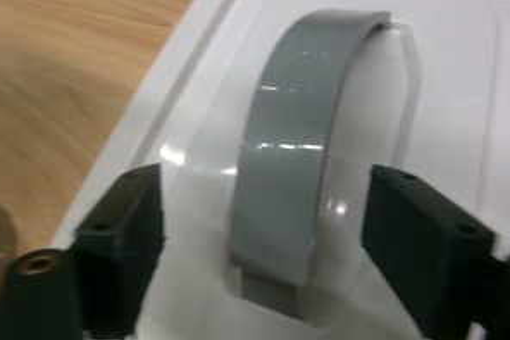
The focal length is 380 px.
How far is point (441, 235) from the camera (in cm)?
6.9
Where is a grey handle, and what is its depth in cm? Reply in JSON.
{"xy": [293, 176], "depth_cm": 9.9}
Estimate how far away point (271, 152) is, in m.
0.102
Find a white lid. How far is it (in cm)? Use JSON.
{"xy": [466, 80], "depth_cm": 14.9}
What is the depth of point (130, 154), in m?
0.158
